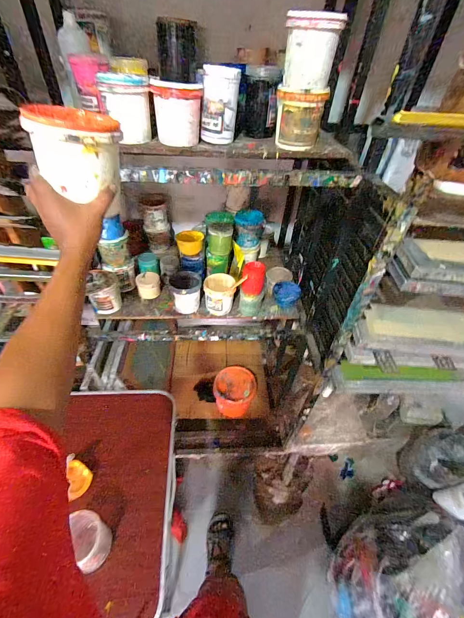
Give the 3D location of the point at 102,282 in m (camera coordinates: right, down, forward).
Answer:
(-0.490, -0.094, 1.065)

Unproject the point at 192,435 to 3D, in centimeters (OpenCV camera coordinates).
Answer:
(-20.3, 64.4, 137.5)

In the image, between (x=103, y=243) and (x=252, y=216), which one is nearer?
(x=103, y=243)

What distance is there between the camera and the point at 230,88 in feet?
2.40

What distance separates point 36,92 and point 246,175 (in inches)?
27.58

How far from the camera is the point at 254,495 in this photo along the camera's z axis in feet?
4.34

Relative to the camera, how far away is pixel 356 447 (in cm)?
143.7

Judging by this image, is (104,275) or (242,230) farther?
(242,230)

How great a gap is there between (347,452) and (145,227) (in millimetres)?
1535

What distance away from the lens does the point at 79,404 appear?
0.73m

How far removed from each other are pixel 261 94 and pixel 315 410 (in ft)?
4.67

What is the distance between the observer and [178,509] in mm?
1212

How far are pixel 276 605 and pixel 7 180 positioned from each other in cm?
168.7

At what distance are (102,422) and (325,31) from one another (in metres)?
1.05

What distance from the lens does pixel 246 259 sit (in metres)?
1.32

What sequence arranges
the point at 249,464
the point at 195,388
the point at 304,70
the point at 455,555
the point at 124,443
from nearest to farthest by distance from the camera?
the point at 304,70 → the point at 124,443 → the point at 455,555 → the point at 249,464 → the point at 195,388

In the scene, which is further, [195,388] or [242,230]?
[195,388]

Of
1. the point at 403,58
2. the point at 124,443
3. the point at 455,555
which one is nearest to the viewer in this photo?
the point at 403,58

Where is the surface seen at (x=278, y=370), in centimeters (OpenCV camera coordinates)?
(25.0, 33.8, 150.9)

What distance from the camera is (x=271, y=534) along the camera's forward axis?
48.25 inches

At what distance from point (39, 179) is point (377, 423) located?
169.3 centimetres

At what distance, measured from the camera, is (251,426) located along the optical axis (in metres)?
1.46

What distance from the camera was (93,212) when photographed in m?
0.43
